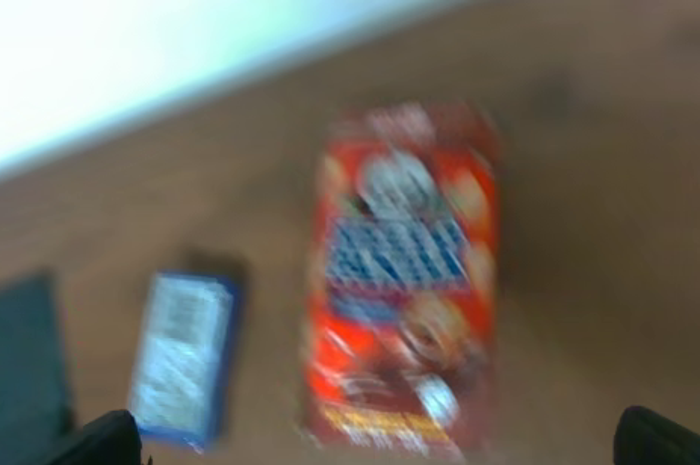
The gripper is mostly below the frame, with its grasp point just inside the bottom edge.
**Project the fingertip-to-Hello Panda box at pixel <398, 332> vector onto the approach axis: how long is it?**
92 mm.

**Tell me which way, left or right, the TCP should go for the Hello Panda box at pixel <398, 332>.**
Right.

